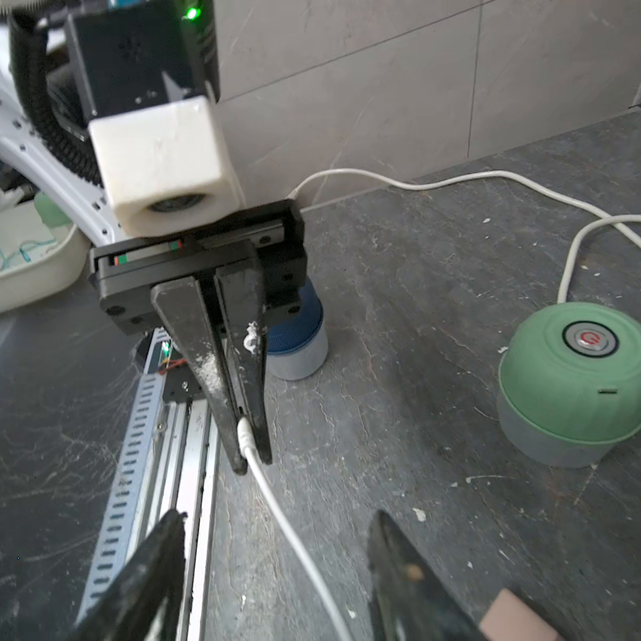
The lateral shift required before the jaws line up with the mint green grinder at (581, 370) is 7.5 in right.
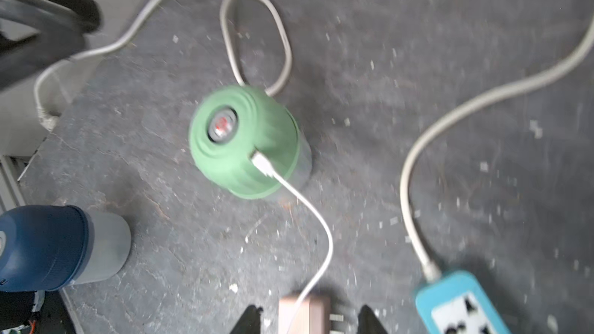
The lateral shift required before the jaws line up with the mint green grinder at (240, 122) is 2.2 in left.
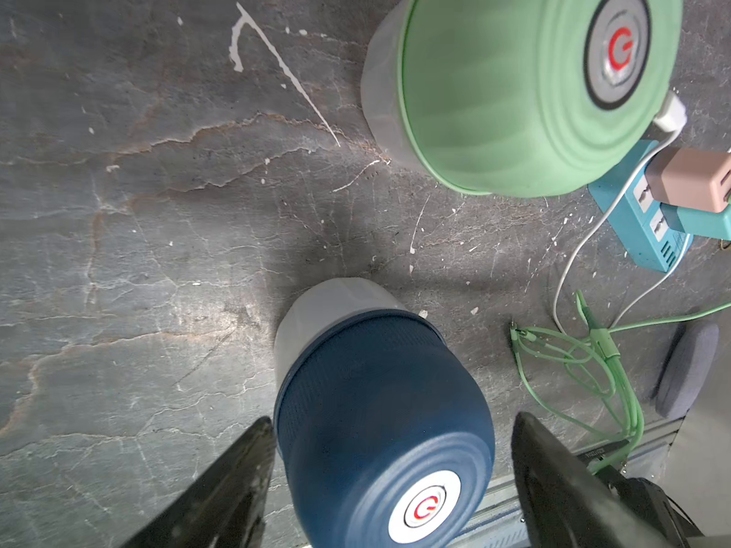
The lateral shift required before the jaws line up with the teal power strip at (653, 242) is 9.7 in right.
